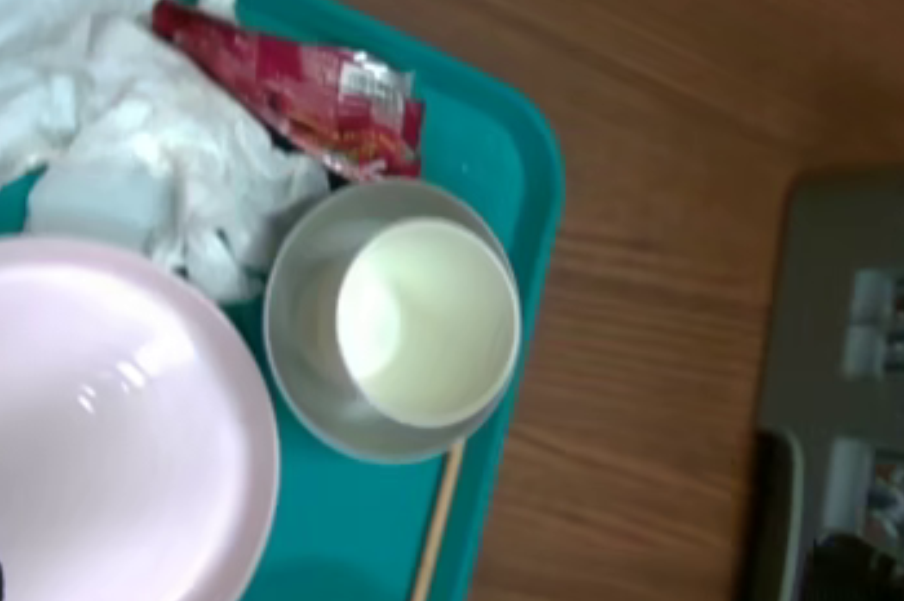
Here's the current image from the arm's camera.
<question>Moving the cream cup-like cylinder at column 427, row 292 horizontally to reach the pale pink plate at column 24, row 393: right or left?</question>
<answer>left</answer>
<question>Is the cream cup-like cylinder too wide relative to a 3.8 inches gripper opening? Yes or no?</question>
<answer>no</answer>
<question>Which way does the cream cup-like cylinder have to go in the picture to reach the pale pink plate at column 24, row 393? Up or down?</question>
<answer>down</answer>
